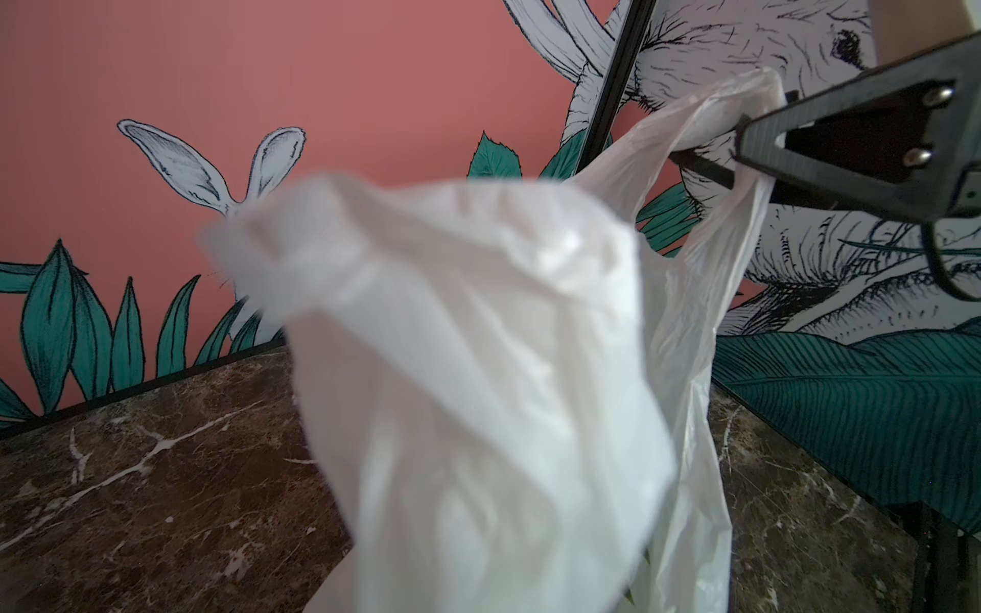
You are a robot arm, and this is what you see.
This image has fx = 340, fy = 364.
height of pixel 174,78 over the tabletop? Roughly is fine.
32 cm
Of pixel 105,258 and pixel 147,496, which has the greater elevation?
pixel 105,258
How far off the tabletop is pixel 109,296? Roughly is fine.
11 cm
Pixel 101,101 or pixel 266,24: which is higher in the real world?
pixel 266,24
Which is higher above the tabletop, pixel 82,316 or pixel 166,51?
pixel 166,51
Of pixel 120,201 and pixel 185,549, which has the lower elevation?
pixel 185,549
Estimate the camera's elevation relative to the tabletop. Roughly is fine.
43 cm
